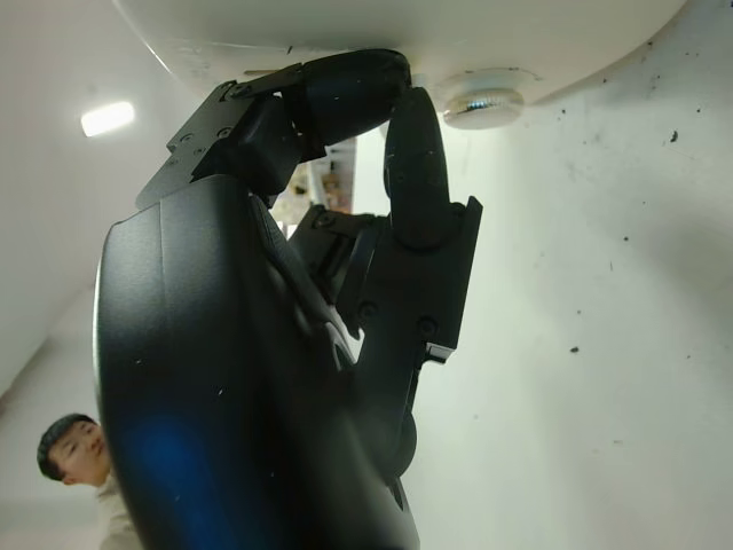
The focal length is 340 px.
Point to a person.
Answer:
(73, 452)

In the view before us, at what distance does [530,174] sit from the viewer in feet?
0.53

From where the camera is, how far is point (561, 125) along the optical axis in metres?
0.14

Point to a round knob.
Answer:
(480, 97)

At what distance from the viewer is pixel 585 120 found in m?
0.13
